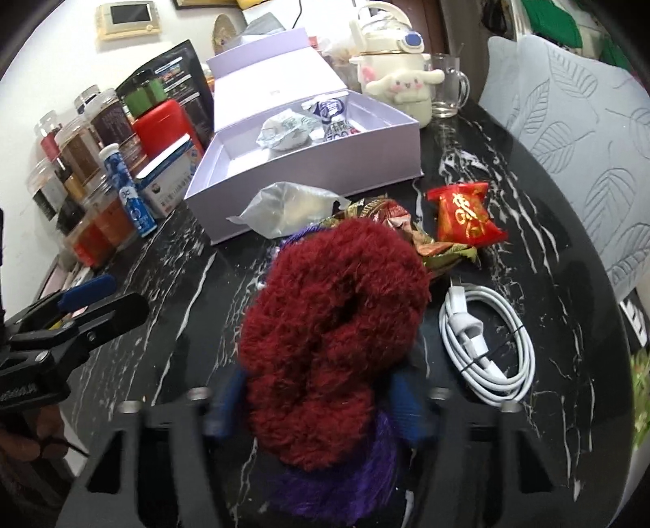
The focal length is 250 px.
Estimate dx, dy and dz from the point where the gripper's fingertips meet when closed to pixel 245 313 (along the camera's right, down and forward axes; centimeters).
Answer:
(-5.5, -1.1, 4.4)

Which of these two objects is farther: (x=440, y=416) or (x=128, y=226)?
(x=128, y=226)

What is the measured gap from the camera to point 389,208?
5.29 inches

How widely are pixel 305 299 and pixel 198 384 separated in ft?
0.399

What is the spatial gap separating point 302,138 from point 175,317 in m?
0.272

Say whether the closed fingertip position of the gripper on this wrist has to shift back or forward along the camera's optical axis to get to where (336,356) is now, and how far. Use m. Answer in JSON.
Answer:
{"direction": "back", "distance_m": 0.050}

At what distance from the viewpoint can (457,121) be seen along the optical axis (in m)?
0.293

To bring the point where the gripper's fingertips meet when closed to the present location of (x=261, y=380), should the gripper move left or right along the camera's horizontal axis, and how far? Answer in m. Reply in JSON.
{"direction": "left", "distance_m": 0.022}

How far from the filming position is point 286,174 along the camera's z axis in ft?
0.644

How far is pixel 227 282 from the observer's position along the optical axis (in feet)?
0.646

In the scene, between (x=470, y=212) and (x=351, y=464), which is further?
(x=470, y=212)

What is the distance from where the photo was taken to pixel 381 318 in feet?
0.258

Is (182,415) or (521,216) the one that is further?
(521,216)

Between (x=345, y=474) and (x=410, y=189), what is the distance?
223 millimetres

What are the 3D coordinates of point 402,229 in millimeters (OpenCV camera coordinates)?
(43, -25, 123)

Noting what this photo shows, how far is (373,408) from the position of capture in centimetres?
8.3

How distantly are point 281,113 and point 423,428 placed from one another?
368mm

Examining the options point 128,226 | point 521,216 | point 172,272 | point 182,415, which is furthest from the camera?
point 128,226

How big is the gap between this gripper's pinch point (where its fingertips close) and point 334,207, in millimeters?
82

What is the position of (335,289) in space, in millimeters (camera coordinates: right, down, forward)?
(5, 4, 81)

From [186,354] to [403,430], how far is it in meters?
0.161

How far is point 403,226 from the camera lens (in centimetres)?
12.3

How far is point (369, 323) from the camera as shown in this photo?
7.9cm

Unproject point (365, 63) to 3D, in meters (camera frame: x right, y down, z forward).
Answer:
(0.056, -0.264, 0.222)

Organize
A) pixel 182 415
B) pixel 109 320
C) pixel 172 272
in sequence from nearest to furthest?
pixel 182 415 → pixel 109 320 → pixel 172 272

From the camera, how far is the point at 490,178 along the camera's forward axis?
0.199m

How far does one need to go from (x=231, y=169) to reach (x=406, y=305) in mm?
348
